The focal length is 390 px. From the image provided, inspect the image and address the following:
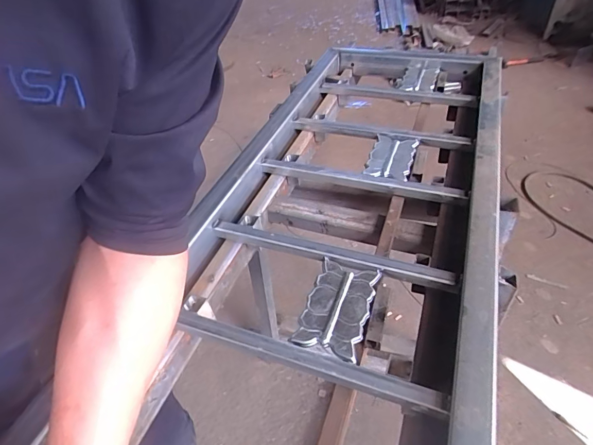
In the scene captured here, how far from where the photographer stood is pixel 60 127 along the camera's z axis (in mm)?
204

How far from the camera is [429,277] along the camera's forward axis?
0.512 metres

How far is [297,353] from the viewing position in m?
0.441

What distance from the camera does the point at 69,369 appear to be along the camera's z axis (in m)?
0.312

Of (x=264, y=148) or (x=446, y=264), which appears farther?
(x=264, y=148)

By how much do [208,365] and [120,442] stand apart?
1.112 m

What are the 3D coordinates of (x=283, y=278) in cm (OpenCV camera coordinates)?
(-5.4, 24.2, 165.7)

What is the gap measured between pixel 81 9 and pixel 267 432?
1255mm

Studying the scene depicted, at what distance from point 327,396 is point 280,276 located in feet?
1.790

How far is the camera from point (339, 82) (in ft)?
3.267

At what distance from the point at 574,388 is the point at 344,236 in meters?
1.211

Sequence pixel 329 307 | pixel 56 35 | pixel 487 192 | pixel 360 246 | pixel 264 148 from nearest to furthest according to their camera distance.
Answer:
1. pixel 56 35
2. pixel 329 307
3. pixel 487 192
4. pixel 360 246
5. pixel 264 148

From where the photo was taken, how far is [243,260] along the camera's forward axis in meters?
0.650

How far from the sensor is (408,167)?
0.701 meters

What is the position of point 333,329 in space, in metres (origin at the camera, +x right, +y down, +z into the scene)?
(0.045, 0.128, 0.464)

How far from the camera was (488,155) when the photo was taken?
25.33 inches

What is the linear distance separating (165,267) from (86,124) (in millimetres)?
157

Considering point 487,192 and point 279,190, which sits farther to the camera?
point 279,190

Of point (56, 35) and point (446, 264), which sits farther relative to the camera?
point (446, 264)

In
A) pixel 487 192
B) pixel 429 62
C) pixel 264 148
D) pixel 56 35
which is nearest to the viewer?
pixel 56 35

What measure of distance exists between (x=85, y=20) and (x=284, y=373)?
4.247 feet

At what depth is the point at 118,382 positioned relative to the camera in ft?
1.015

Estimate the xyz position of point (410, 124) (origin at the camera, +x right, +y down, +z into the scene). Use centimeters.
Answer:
(78.9, -67.8, 267.4)
